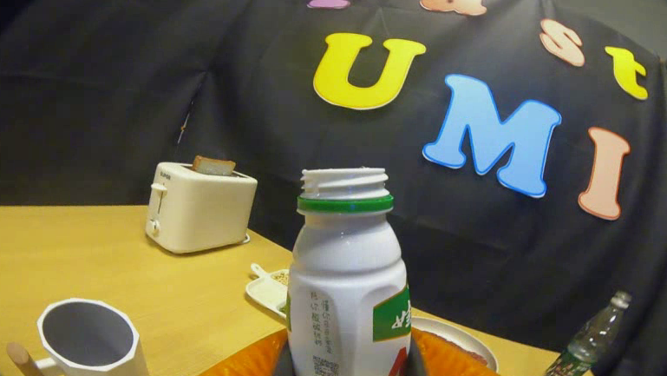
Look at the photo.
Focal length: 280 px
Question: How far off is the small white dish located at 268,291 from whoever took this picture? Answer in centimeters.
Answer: 39.9 centimeters

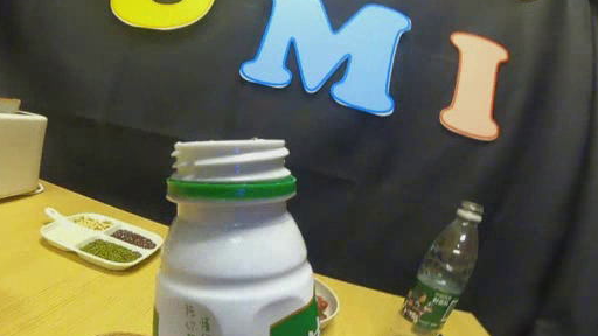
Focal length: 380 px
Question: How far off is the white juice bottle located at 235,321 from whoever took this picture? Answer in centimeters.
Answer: 8.7 centimeters

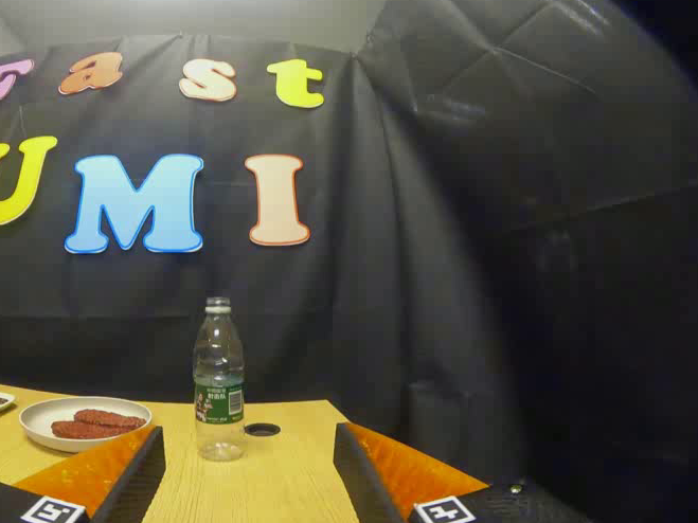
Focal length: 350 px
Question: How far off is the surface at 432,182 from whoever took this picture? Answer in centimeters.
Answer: 91.1 centimeters

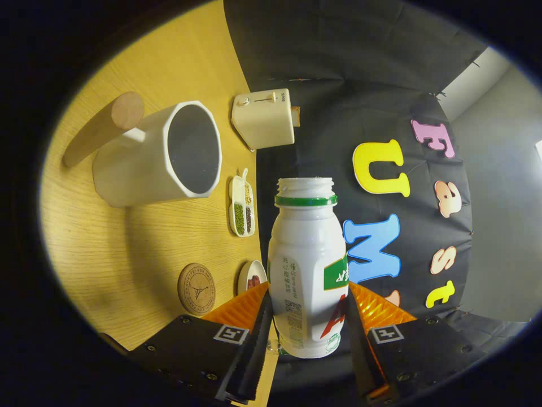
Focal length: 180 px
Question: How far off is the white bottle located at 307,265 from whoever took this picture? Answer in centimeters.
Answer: 9.1 centimeters

